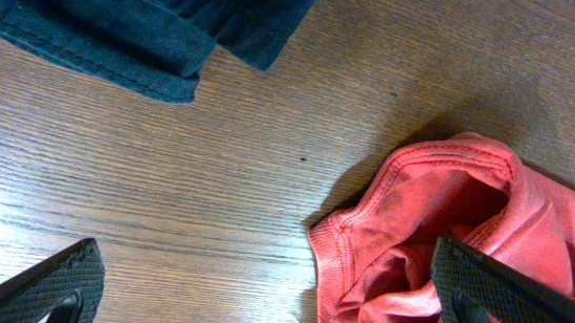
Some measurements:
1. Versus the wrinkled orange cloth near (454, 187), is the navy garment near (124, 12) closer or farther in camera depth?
Closer
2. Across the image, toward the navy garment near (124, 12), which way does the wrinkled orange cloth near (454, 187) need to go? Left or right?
Left
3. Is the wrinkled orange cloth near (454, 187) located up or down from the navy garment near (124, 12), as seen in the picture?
Down
